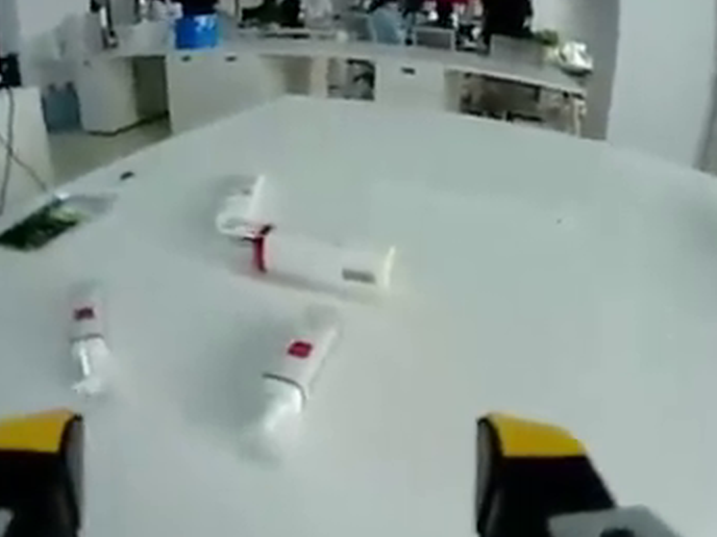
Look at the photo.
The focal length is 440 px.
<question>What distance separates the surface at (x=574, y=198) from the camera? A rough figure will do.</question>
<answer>about 62 centimeters</answer>
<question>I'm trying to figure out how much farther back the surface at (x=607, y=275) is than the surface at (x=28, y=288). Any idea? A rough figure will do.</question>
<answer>about 10 centimeters</answer>
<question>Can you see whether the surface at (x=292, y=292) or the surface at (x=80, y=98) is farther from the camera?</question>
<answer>the surface at (x=80, y=98)</answer>
